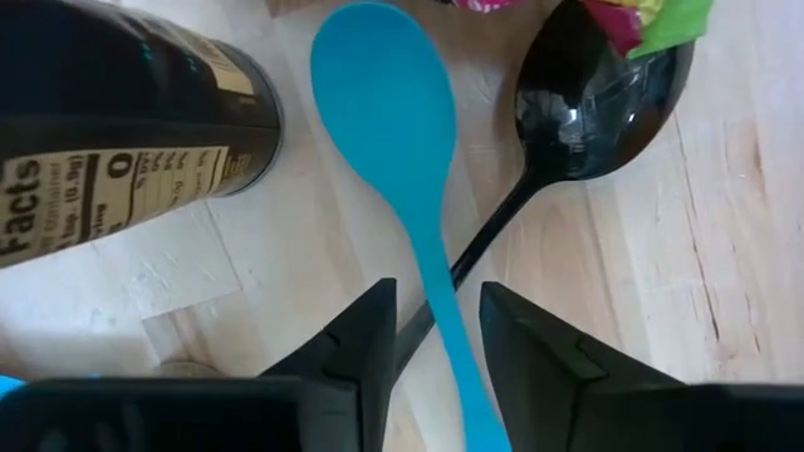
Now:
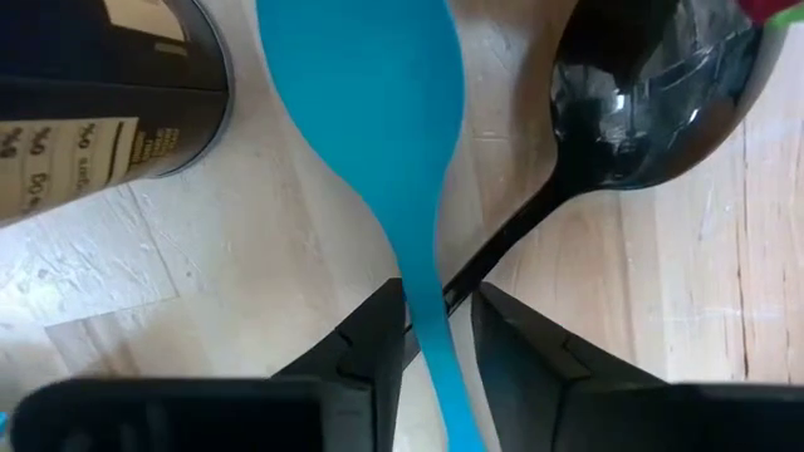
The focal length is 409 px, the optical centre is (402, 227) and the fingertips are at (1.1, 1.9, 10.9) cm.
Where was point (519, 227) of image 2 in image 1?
[504, 215]
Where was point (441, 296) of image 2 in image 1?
[449, 275]
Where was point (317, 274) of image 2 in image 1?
[349, 266]
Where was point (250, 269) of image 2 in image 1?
[295, 264]
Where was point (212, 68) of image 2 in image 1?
[270, 112]
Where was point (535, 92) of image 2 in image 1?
[507, 113]
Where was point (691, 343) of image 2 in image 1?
[665, 311]
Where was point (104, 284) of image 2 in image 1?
[186, 283]
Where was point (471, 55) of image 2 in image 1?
[458, 89]
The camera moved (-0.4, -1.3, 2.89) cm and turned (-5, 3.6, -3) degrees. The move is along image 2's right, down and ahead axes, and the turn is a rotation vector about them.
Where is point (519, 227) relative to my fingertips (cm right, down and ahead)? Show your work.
Match in image 1: (504, 215)
Lens distortion: small
Without the rotation = (504, 215) rotated by (5, -3.6, 3) degrees = (479, 184)
Shift in y = 184 - 227 = -43 px
Pixels from centre = 184 - 227 = -43 px
Depth = (focal length * move down - pixels from centre * move ahead) / shift = (409 * (-1.3) - (-43) * 2.89) / (-43) = (-531.7 - (-124.27)) / (-43) = -407.43 / (-43) = 9.5 cm
Right of the camera = (x - centre x) * depth / focal length = (519 - 402) * 9.5 / 409 = 2.7 cm
Down from the camera = (y - centre y) * depth / focal length = (227 - 227) * 9.5 / 409 = 0.0 cm
Offset = (right, down, depth) - fingertips = (2.7, 0.0, 9.5) - (1.1, 1.9, 10.9) = (1.6, -1.9, -1.4) cm
Would the fingertips close on that exact spot? no
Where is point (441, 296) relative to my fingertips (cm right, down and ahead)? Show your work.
Match in image 1: (449, 275)
Lens distortion: small
Without the rotation = (449, 275) rotated by (5, -3.6, 3) degrees = (421, 241)
Shift in y = 241 - 296 = -55 px
Pixels from centre = 241 - 227 = 14 px
Depth = (focal length * move down - pixels from centre * move ahead) / shift = (409 * (-1.3) - 14 * 2.89) / (-55) = (-531.7 - 40.46) / (-55) = -572.16 / (-55) = 10.4 cm
Right of the camera = (x - centre x) * depth / focal length = (441 - 402) * 10.4 / 409 = 1.0 cm
Down from the camera = (y - centre y) * depth / focal length = (296 - 227) * 10.4 / 409 = 1.8 cm
Offset = (right, down, depth) - fingertips = (1.0, 1.8, 10.4) - (1.1, 1.9, 10.9) = (-0.1, -0.1, -0.5) cm
Would the fingertips close on that exact spot? yes
